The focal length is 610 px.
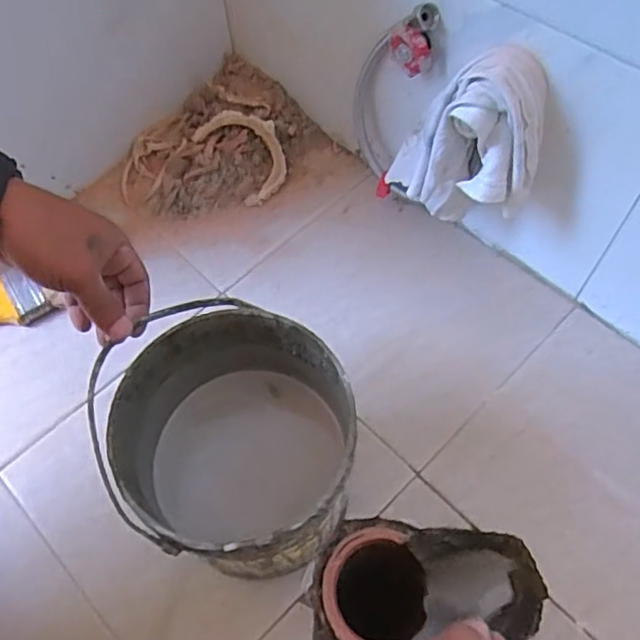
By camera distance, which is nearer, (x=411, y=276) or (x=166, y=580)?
(x=166, y=580)

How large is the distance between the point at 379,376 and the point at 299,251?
0.190m

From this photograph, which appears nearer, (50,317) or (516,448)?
(516,448)

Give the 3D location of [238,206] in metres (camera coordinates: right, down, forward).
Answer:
(-0.104, -0.144, 0.777)

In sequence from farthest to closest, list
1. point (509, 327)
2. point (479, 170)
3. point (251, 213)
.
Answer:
point (251, 213) → point (509, 327) → point (479, 170)

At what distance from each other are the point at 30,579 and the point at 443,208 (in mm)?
539

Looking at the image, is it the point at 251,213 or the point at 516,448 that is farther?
the point at 251,213

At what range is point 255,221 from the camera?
2.518 ft

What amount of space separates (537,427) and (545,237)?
0.683 feet

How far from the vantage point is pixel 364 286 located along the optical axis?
0.723 m

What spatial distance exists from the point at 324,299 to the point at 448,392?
178 mm

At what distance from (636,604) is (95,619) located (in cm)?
49.0

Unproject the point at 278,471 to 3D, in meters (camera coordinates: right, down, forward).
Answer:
(-0.036, 0.131, 0.527)

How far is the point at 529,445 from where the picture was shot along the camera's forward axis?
0.618m

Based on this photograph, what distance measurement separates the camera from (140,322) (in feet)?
1.544

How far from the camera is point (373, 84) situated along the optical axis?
26.57 inches

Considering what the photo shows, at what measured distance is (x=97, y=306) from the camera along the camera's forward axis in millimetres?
431

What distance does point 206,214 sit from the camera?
777mm

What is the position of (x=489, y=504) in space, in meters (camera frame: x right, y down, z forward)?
(0.166, 0.181, 0.596)

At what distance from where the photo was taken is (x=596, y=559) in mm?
571

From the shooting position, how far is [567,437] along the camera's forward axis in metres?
0.619

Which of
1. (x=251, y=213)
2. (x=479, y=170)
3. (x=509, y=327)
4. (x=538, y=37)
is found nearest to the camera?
(x=538, y=37)

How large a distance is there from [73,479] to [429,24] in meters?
0.560
